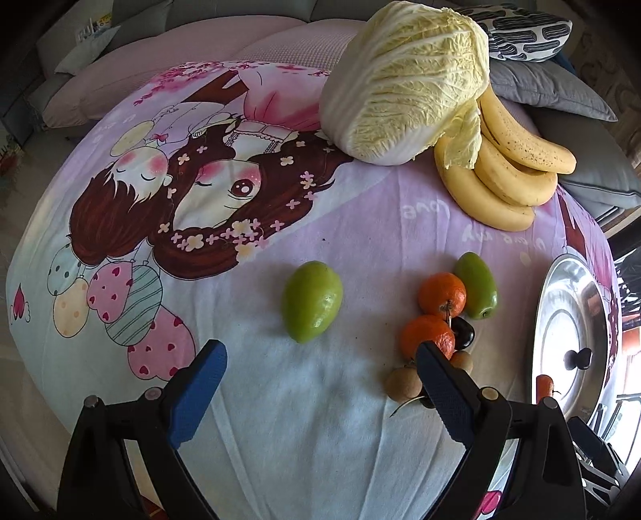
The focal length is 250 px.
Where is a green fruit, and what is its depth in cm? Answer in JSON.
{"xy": [312, 299], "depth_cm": 15.0}
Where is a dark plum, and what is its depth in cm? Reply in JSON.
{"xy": [463, 332], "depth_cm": 16.1}
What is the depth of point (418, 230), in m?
0.201
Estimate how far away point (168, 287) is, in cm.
17.4
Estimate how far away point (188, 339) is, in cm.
16.1
